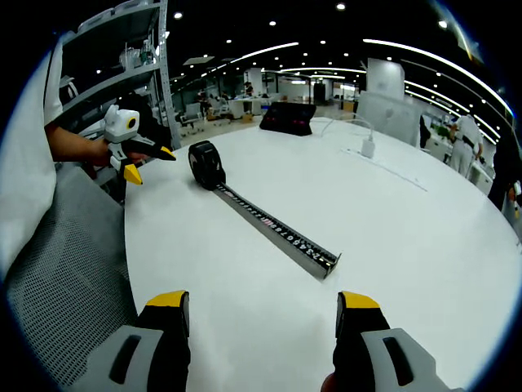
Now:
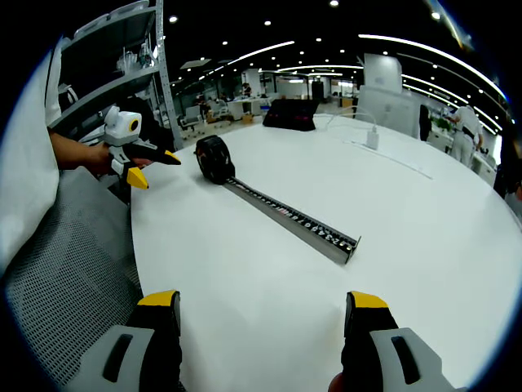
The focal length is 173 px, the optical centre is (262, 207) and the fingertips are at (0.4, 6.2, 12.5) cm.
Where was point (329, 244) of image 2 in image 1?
[310, 259]
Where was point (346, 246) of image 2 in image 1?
[326, 262]
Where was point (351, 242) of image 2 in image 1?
[332, 258]
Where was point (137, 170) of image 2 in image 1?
[133, 167]
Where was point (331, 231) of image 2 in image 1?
[313, 245]
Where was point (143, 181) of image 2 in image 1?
[138, 178]
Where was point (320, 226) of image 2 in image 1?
[302, 240]
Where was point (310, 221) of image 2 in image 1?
[293, 234]
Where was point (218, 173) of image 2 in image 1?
[208, 179]
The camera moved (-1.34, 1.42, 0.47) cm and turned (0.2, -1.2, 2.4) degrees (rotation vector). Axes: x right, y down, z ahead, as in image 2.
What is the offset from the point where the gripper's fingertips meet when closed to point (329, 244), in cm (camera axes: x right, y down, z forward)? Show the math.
Match in image 1: (310, 259)
Lens distortion: too large to triangulate
Depth by eye ≈ 16.3 cm
Right of the camera ≈ 6.8 cm
Down from the camera ≈ 3.7 cm
Offset = (right, down, depth) - fingertips = (6.8, 3.7, 16.3) - (0.4, 6.2, 12.5) = (6.4, -2.5, 3.8) cm
If I closed now, would that point be between the fingertips? no
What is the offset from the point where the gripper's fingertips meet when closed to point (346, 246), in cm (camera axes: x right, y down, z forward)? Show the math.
Match in image 1: (326, 262)
Lens distortion: small
Corrected for the turn = (326, 262) rotated by (-0.2, 1.2, -2.4) degrees = (333, 260)
Disparity in y = 260 - 246 = 14 px
Pixels from centre = 260 - 207 = 53 px
Depth = (focal length · move down - pixels from centre · move ahead) / disparity = (173 · 1.42 - 53 · 0.47) / 14 = (245.66 - 24.91) / 14 = 220.75 / 14 = 15.8 cm
Right of the camera ≈ 8.5 cm
Down from the camera ≈ 4.0 cm
Offset = (right, down, depth) - fingertips = (8.5, 4.0, 15.8) - (0.4, 6.2, 12.5) = (8.1, -2.2, 3.3) cm
If I closed now, would that point be between the fingertips? no
